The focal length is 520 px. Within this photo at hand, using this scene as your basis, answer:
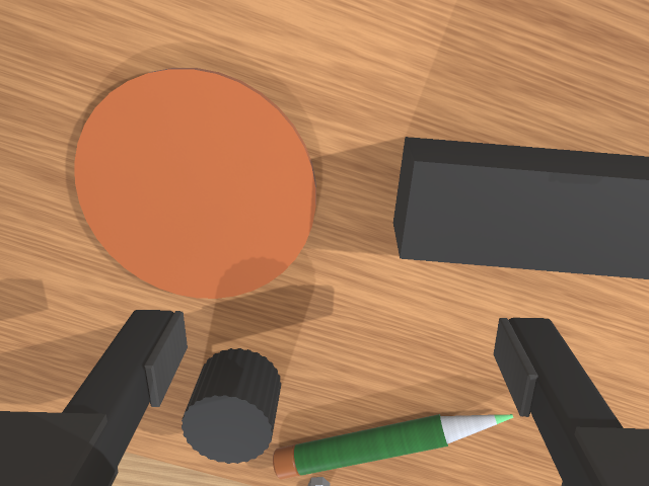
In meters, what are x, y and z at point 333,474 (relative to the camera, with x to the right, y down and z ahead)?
(0.004, 0.111, 0.250)

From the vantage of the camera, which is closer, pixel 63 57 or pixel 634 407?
pixel 63 57

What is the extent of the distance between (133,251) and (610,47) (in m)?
0.18

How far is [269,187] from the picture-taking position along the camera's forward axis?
0.604ft

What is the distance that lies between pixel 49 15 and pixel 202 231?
0.09 meters

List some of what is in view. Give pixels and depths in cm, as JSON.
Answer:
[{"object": "coaster", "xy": [196, 182], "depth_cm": 18.5}, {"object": "marker", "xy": [378, 443], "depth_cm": 22.4}, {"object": "cap", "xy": [232, 406], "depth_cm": 19.6}, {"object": "block", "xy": [523, 208], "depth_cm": 15.7}]

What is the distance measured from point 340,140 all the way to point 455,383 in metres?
0.12

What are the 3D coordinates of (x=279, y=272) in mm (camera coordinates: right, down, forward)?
(-17, 11, 199)

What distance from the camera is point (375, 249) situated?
197 millimetres

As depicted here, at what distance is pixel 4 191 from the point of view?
0.636 feet

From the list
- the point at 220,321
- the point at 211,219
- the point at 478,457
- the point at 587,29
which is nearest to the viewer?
the point at 587,29

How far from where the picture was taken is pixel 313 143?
0.593ft

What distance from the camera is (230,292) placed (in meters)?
0.20

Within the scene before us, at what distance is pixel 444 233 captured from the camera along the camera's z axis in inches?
6.36

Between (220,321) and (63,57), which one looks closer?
(63,57)

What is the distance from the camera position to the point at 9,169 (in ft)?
0.62

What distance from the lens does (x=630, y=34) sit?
0.16 m

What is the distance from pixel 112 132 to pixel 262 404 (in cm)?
11.3
